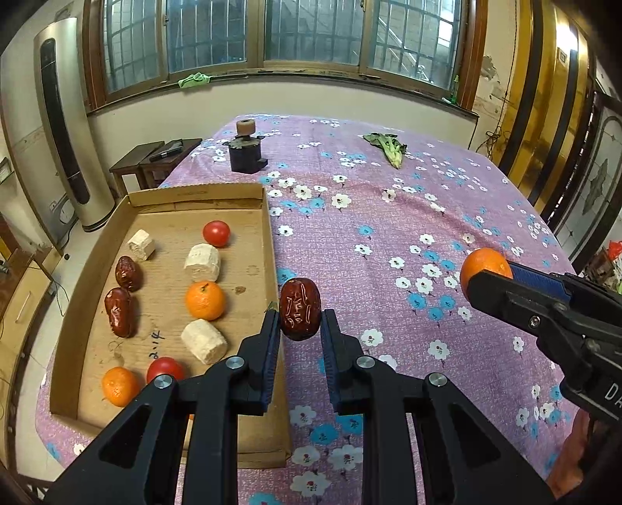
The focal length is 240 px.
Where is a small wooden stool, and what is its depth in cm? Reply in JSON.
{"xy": [156, 159], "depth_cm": 110.4}
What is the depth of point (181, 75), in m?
1.104
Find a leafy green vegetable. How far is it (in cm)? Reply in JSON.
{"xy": [387, 146], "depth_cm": 49.9}
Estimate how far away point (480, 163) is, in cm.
57.6
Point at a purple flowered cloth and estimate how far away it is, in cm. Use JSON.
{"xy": [408, 241], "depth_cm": 29.8}
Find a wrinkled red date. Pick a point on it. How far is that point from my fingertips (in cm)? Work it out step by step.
Where the fingertips would meet: at (298, 317), depth ≈ 13.1 cm
Wrinkled red date: at (300, 308), depth ≈ 11.3 cm
Ahead = object depth - fingertip depth = 11.3 - 13.1 = -1.8 cm
Right of the fingertips ≈ 0.1 cm
Down from the fingertips ≈ -0.9 cm
Total distance = √(ahead² + right² + down²) = √((-1.8)² + 0.1² + (-0.9)²) = 2.0 cm
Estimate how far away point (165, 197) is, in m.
0.287
